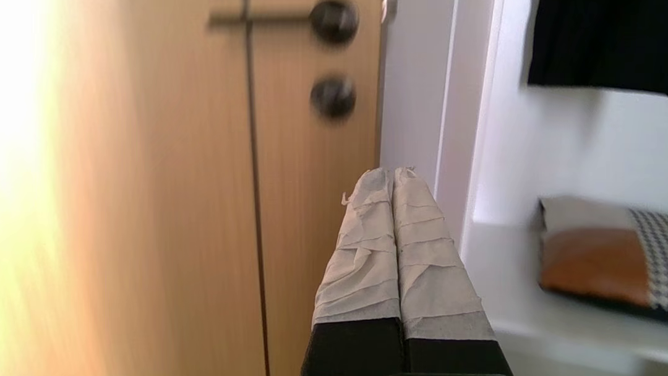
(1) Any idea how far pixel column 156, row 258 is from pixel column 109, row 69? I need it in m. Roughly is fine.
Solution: 0.30 metres
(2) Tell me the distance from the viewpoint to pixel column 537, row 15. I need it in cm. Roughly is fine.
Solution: 98 centimetres
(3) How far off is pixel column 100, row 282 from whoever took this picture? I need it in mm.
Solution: 737 millimetres
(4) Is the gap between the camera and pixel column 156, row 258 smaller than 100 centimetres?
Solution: yes
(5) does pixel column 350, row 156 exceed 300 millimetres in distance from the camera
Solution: yes
